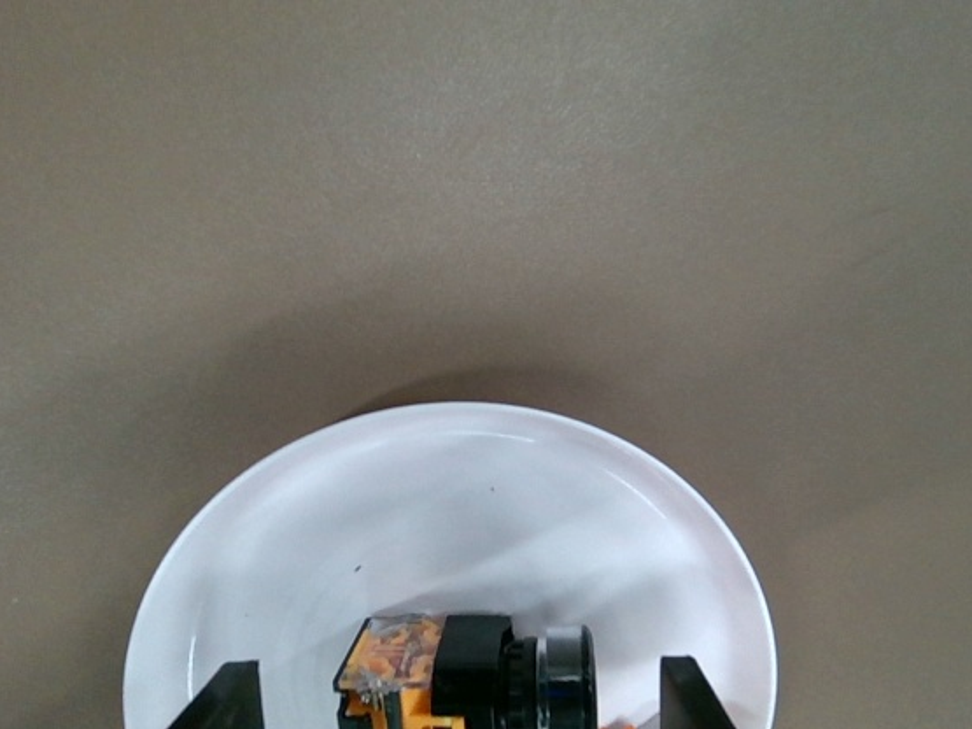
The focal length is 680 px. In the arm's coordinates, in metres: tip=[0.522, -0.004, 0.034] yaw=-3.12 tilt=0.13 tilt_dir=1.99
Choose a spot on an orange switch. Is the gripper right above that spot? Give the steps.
Orange switch: pixel (466, 694)
Where the gripper would land: (460, 591)
Offset right in the image ≈ 0.002 m
Offset up in the image ≈ -0.012 m
Image right, in the arm's axes = (cos(yaw), sin(yaw)) = (cos(-3.12), sin(-3.12)) = (-1.000, -0.022)
Image up, in the arm's axes = (-sin(yaw), cos(yaw)) = (0.022, -1.000)
Move = offset right × image right + offset up × image up = 0.002 × (-1.000, -0.022) + (-0.012) × (0.022, -1.000) = (-0.002, 0.012) m
Target = tip + move = (0.522, -0.004) + (-0.002, 0.012) = (0.520, 0.008) m
Distance to move = √((-0.002)² + 0.012²) = 0.012 m
Lined up (within 0.02 m)? 0.012 < 0.02, so yes
